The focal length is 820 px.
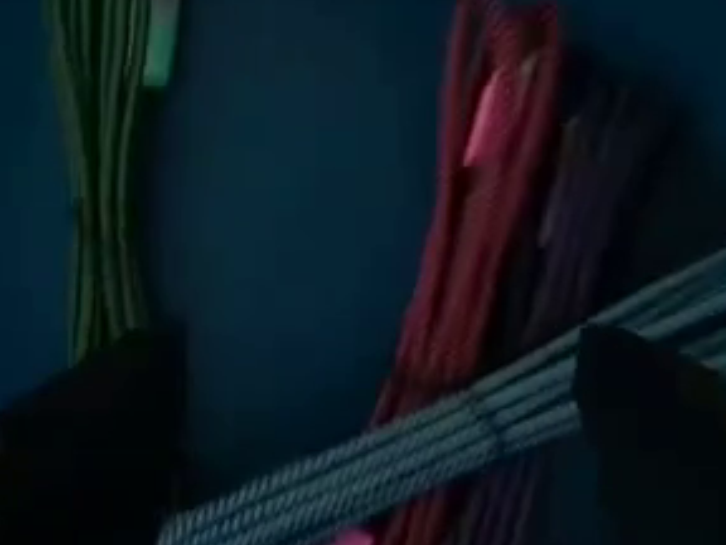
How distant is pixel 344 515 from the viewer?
18.5 centimetres

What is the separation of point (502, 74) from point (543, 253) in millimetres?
40

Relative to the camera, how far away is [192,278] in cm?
20.3

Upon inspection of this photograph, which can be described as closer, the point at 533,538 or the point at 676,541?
the point at 676,541

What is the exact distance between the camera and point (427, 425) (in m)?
0.179

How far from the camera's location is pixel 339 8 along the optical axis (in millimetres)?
193

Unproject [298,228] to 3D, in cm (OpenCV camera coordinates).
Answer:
(-1.6, -1.1, 19.9)

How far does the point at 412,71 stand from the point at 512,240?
4.7cm

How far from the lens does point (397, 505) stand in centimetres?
18.5

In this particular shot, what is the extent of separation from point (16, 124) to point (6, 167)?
0.012 m

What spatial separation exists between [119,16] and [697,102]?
13.5 cm

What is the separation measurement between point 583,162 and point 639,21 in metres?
0.033

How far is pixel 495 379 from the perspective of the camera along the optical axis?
17.8cm

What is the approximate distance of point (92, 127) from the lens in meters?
0.198

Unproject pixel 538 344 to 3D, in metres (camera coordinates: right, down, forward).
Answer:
(0.037, 0.015, 0.179)

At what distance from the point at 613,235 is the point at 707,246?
0.021 metres

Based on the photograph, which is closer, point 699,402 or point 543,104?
point 699,402

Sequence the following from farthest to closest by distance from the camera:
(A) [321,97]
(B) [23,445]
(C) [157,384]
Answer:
(A) [321,97]
(C) [157,384]
(B) [23,445]

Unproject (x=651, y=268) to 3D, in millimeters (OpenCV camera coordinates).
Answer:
(64, -1, 186)

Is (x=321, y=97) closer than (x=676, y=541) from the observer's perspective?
No

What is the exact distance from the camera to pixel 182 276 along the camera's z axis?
0.669ft

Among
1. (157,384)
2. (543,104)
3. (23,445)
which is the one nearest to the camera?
(23,445)

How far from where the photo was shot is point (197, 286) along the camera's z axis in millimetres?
203
